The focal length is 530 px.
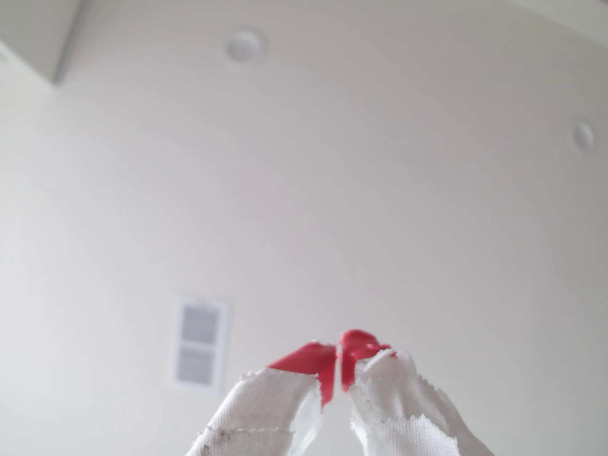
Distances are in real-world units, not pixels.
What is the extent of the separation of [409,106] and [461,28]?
0.788 feet

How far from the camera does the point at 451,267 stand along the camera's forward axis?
3.296 ft

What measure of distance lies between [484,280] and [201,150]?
62.2 centimetres

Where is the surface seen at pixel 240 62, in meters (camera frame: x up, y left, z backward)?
(0.331, 0.125, -0.990)

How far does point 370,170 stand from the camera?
3.282 feet

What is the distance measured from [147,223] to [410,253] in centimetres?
51.4

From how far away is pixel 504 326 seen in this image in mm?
1009

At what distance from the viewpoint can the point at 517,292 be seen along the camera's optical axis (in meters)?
1.013

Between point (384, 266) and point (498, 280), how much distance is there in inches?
9.80

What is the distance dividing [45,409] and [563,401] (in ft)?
3.857

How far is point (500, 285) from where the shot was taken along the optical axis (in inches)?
39.78

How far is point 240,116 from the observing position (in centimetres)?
98.9

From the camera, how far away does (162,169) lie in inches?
38.52

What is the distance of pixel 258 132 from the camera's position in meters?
0.990

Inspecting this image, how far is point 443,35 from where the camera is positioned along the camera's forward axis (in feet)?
3.344

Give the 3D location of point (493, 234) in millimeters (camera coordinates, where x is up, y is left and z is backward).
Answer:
(-11, -389, -1012)

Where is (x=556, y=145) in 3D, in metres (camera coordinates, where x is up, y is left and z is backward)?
(0.187, -0.567, -1.029)

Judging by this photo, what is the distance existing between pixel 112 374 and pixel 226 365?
241mm
